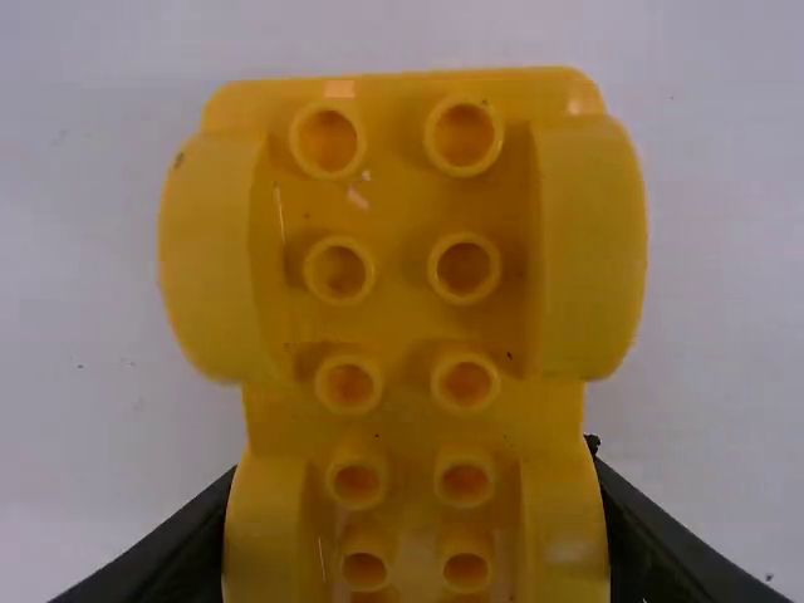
Describe the move, relative to the hand, that would put the fingertips at the yellow block @ 403,256. Report lengths in centimetres.
0.2 left, 4.9 up, 0.7 back
